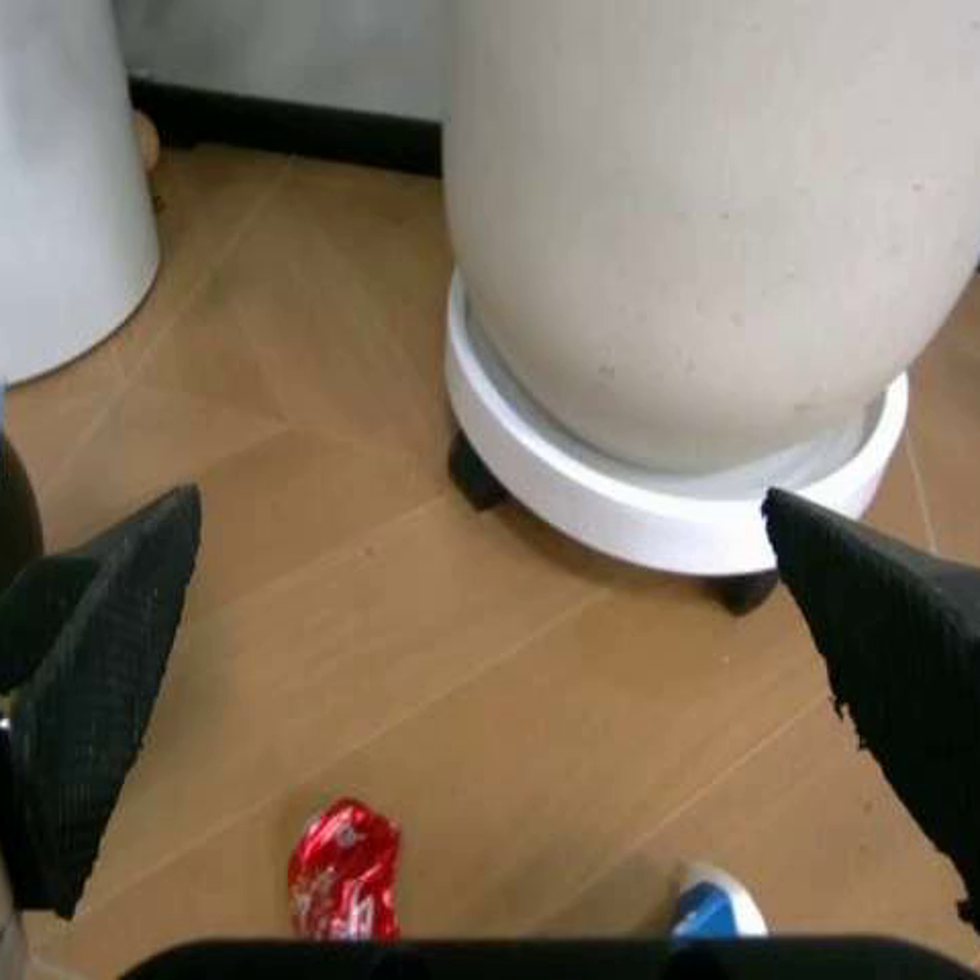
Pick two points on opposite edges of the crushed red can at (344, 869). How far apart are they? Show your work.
Actual size ≈ 6.5 cm
Opposite edges: (288, 869), (395, 869)
Size in pixels = 395 - 288 = 107 px
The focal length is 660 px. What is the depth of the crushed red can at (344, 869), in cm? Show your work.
Distance = focal length × actual size / size in pixels = 660 × 6.5 / 107 = 40.1 cm
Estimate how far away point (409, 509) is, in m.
0.61
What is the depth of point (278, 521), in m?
0.61
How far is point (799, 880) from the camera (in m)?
0.43
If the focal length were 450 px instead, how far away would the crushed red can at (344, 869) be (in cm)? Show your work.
Distance = focal length × actual size / size in pixels = 450 × 6.5 / 107 = 27.3 cm
